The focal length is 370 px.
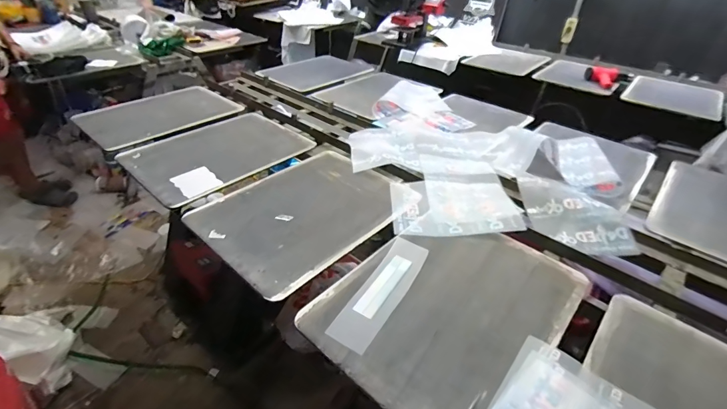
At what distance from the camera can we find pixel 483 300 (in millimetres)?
814

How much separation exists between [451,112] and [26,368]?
75.36 inches

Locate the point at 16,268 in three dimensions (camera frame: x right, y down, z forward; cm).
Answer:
(-162.0, 29.6, 167.7)

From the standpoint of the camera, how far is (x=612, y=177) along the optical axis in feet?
3.99

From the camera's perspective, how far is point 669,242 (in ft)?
3.38

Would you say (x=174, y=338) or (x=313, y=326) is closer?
(x=313, y=326)

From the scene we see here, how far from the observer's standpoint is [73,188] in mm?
2322

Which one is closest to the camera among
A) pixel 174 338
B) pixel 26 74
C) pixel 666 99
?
pixel 174 338

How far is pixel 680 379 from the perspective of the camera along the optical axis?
70.1cm

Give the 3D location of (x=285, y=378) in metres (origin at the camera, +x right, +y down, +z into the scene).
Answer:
(-0.319, 0.700, 1.503)

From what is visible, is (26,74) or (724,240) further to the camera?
(26,74)

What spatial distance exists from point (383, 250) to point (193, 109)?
121.1 centimetres

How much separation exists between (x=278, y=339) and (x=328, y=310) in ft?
3.05

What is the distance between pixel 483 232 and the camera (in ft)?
3.25

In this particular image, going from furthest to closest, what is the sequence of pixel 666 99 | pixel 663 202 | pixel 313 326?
1. pixel 666 99
2. pixel 663 202
3. pixel 313 326

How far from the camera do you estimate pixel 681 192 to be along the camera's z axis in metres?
1.23

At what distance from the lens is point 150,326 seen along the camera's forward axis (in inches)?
65.08

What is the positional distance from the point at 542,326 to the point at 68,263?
82.74 inches

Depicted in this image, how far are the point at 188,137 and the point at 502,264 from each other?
114.8 centimetres

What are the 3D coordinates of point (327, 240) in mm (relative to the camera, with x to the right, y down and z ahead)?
(-90, 89, 916)

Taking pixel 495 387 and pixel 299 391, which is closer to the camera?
pixel 495 387

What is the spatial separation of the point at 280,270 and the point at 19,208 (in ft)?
7.44

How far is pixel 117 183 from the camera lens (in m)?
2.39
